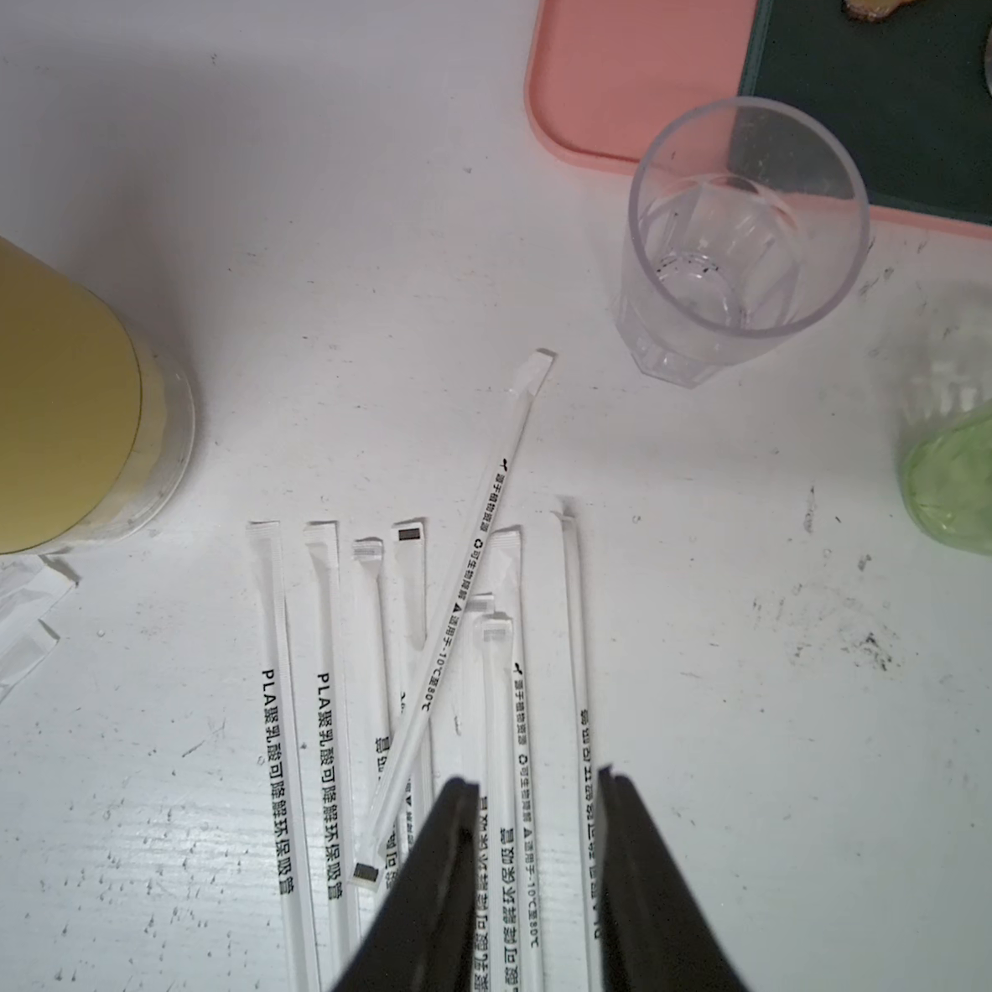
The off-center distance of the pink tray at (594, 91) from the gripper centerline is 3.0 cm to the right.
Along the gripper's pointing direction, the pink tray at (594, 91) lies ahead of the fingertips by 29.0 cm.
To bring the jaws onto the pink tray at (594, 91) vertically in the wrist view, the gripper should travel 12.7 cm up.
